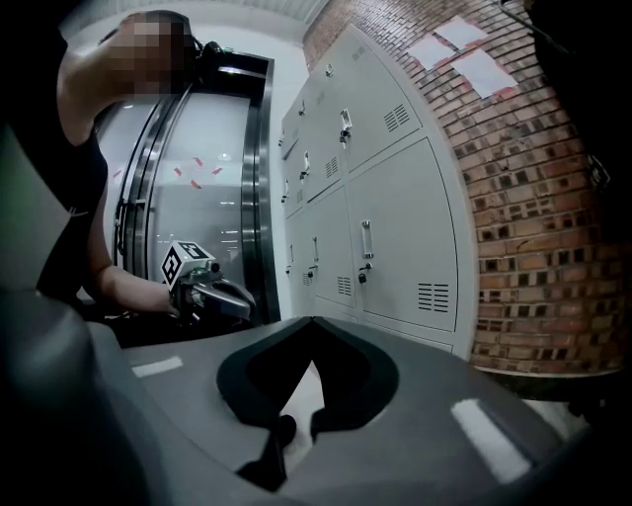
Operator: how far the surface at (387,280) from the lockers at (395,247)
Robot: 8.8 cm
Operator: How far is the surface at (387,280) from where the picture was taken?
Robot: 36.3 cm
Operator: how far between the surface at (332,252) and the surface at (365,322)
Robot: 27.2 cm
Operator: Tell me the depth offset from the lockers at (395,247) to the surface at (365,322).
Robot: 8.7 cm
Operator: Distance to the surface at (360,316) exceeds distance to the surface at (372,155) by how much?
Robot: 7.8 cm
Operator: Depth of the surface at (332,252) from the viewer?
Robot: 56.0 cm
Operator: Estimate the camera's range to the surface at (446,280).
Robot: 24.0 cm
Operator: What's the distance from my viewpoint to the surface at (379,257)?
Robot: 38.3 cm
